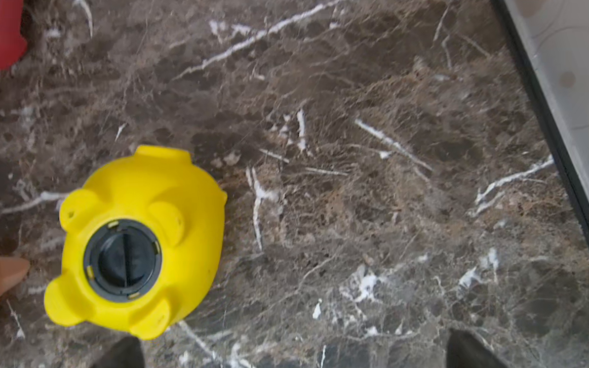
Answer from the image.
1. Which is nearer to us in this shot, point (354, 223) or point (101, 270)? Reply in plain English.
Of point (354, 223) and point (101, 270), the lower depth value goes to point (101, 270).
2. I'd like the distance from the camera to point (537, 120). Reply in plain English.
Relative to the camera, point (537, 120) sits at a depth of 33.5 centimeters.
3. how far is it point (101, 270) to point (381, 295)
Reply in plain English.
From point (101, 270) to point (381, 295) it is 21.6 centimeters.
4. Quick one: depth of point (456, 172)? Reply in plain English.
Point (456, 172) has a depth from the camera of 32.2 centimeters.
5. How far does point (381, 295) lie from the point of view of this shot? Reply in plain English.
From where the picture was taken, point (381, 295) is about 30.1 centimeters away.
6. I need to know if point (578, 10) is closer than 18 centimeters to the camera. (yes/no)
No.
